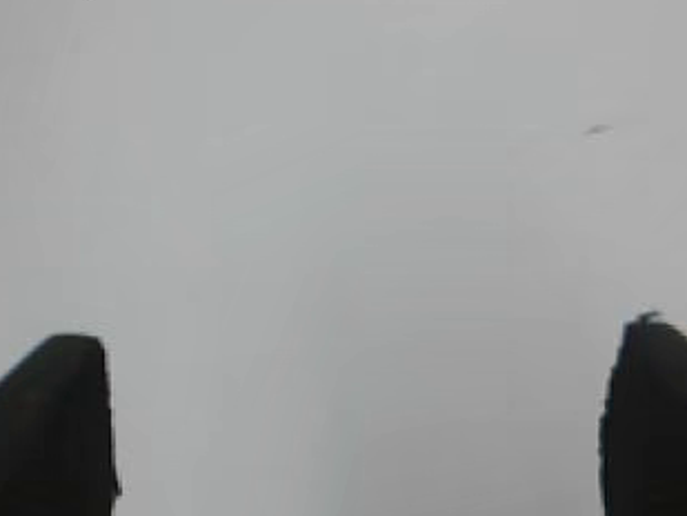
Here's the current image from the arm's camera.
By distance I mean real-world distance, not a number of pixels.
Operator: Say how far point x=156, y=163 is from point x=239, y=397. Roughly is fine.
Robot: ~99 millimeters.
Operator: quick q: point x=454, y=261 under 200 millimeters from the cam? True or false?
Robot: False.
Operator: how far point x=221, y=292 from point x=665, y=376
Roughly is fine.
Robot: ~284 millimeters.
Operator: Please report the distance between the lens and point x=156, y=163. Roughly is fine.
Robot: ~406 millimeters.
